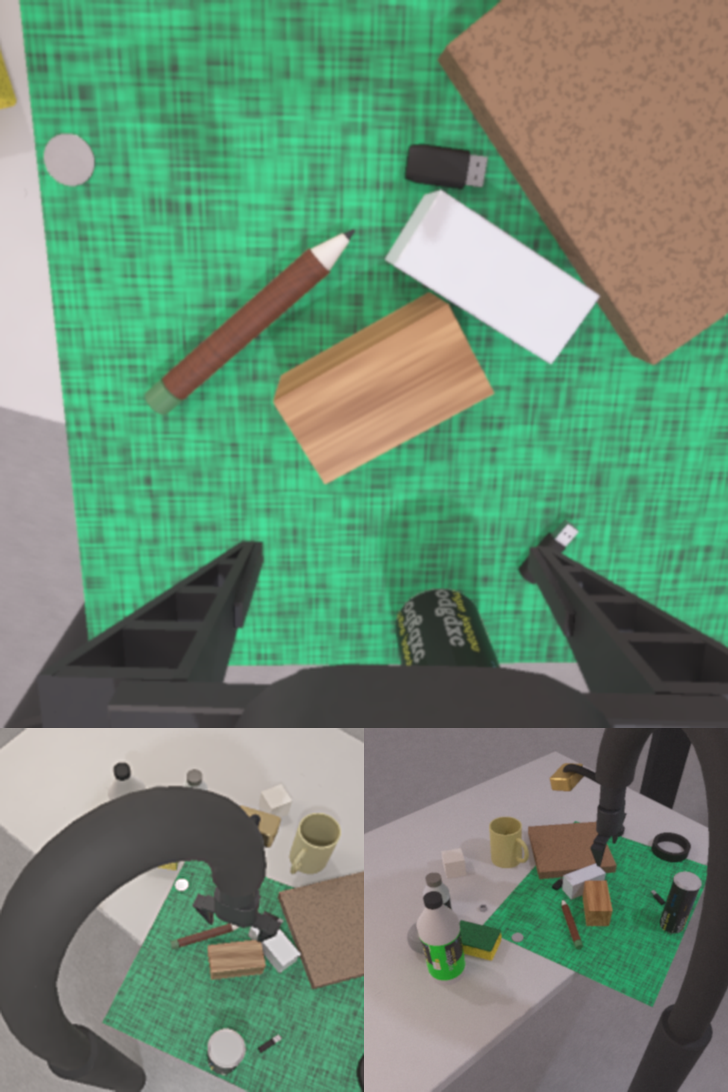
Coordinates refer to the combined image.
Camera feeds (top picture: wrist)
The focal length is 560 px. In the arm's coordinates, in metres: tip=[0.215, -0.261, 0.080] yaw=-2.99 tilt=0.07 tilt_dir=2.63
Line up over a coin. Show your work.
Coin: at (69, 159)
Going straight down, the gripper lands at: (365, 409)
Error right in the picture ≈ -0.144 m
Error up in the picture ≈ 0.114 m
Picture right, in the arm's axes = (cos(yaw), sin(yaw)) = (cos(-2.99), sin(-2.99)) = (-0.989, -0.151)
Picture up, in the arm's axes = (-sin(yaw), cos(yaw)) = (0.151, -0.989)
Move = error right × picture right + error up × picture up = -0.144 × (-0.989, -0.151) + 0.114 × (0.151, -0.989) = (0.160, -0.091) m
Goal = tip + move = (0.215, -0.261) + (0.160, -0.091) = (0.375, -0.352) m
Length of the move = √(0.160² + (-0.091)²) = 0.184 m
Lined up before the move (within 0.02 m)? 0.184 ≥ 0.02, so no
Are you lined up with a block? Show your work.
Block: at (381, 387)
Going straight down, the gripper lands at: (365, 409)
Error right in the picture ≈ 0.008 m
Error up in the picture ≈ 0.011 m
Picture right, in the arm's axes = (cos(yaw), sin(yaw)) = (cos(-2.99), sin(-2.99)) = (-0.989, -0.151)
Picture up, in the arm's axes = (-sin(yaw), cos(yaw)) = (0.151, -0.989)
Move = error right × picture right + error up × picture up = 0.008 × (-0.989, -0.151) + 0.011 × (0.151, -0.989) = (-0.006, -0.012) m
Goal = tip + move = (0.215, -0.261) + (-0.006, -0.012) = (0.209, -0.273) m
Length of the move = √((-0.006)² + (-0.012)²) = 0.013 m
Lined up (within 0.02 m)? 0.013 < 0.02, so yes
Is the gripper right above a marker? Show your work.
Marker: at (246, 325)
Going straight down, the gripper lands at: (365, 409)
Error right in the picture ≈ -0.059 m
Error up in the picture ≈ 0.034 m
Picture right, in the arm's axes = (cos(yaw), sin(yaw)) = (cos(-2.99), sin(-2.99)) = (-0.989, -0.151)
Picture up, in the arm's axes = (-sin(yaw), cos(yaw)) = (0.151, -0.989)
Move = error right × picture right + error up × picture up = -0.059 × (-0.989, -0.151) + 0.034 × (0.151, -0.989) = (0.063, -0.025) m
Goal = tip + move = (0.215, -0.261) + (0.063, -0.025) = (0.278, -0.286) m
Length of the move = √(0.063² + (-0.025)²) = 0.068 m
Lined up (within 0.02 m)? 0.068 ≥ 0.02, so no
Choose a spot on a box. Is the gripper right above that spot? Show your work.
Box: at (707, 137)
Going straight down, the gripper lands at: (365, 409)
Error right in the picture ≈ 0.161 m
Error up in the picture ≈ 0.125 m
Picture right, in the arm's axes = (cos(yaw), sin(yaw)) = (cos(-2.99), sin(-2.99)) = (-0.989, -0.151)
Picture up, in the arm's axes = (-sin(yaw), cos(yaw)) = (0.151, -0.989)
Move = error right × picture right + error up × picture up = 0.161 × (-0.989, -0.151) + 0.125 × (0.151, -0.989) = (-0.140, -0.148) m
Goal = tip + move = (0.215, -0.261) + (-0.140, -0.148) = (0.075, -0.409) m
Length of the move = √((-0.140)² + (-0.148)²) = 0.204 m
Lined up (within 0.02 m)? 0.204 ≥ 0.02, so no
